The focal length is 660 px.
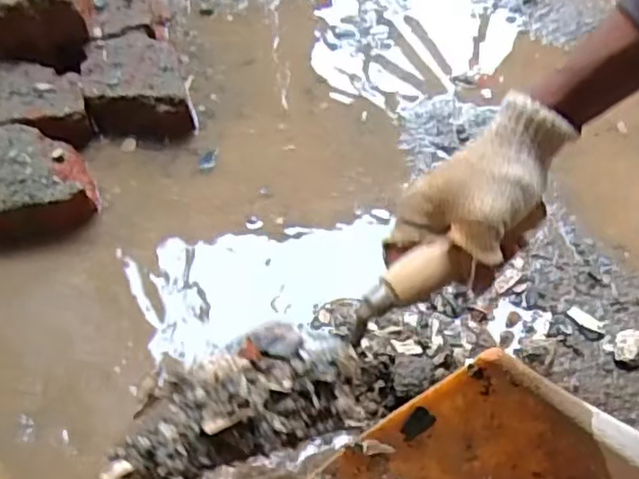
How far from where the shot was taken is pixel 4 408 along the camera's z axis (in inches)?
21.42

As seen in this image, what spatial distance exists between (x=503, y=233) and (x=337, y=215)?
293 mm

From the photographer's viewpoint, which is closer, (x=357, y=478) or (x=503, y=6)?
(x=357, y=478)

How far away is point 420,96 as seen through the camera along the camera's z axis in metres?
0.772

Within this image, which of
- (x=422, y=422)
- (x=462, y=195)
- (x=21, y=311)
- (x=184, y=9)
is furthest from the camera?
(x=184, y=9)

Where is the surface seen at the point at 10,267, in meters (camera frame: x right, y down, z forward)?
(-0.295, 0.029, 0.631)

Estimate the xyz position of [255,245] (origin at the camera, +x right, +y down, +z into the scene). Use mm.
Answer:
(-62, 8, 641)

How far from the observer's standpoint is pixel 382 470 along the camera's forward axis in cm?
37.3

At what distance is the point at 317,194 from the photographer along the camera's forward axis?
0.704 metres

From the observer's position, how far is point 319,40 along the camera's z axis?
2.695 feet

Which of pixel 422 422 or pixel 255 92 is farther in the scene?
pixel 255 92

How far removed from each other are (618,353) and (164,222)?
450 mm

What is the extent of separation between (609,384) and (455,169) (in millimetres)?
268

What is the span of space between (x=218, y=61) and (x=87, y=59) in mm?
148

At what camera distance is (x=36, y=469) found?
1.691ft

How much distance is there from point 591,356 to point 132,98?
0.521 m

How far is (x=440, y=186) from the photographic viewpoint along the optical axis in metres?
0.430

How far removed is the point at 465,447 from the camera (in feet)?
1.215

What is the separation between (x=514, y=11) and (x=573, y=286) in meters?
0.424

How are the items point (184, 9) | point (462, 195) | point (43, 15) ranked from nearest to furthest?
1. point (462, 195)
2. point (43, 15)
3. point (184, 9)

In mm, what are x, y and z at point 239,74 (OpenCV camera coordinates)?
(-93, -190, 797)

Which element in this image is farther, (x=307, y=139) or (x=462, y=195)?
(x=307, y=139)

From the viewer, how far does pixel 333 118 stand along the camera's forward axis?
75.3 cm
